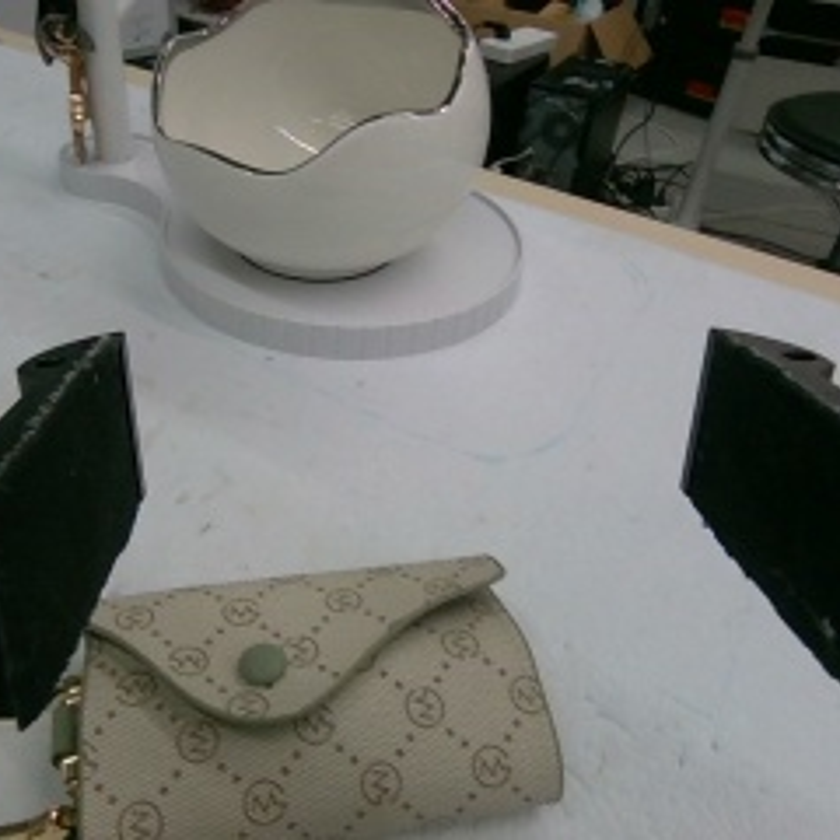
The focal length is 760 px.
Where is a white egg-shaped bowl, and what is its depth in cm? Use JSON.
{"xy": [320, 99], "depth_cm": 35.0}
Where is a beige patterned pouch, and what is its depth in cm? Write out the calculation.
Position in the image: (309, 705)
Endpoints: (69, 735), (538, 684)
Apparent size = sqrt((538 - 69)**2 + (735 - 684)**2) = 472 px
Physical size ~ 10.0 cm
Distance = focal length * physical size / apparent size = 760 * 10.0 / 472 = 16.1 cm
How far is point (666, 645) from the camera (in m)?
0.207
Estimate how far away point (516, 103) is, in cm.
167.0
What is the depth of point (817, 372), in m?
0.094
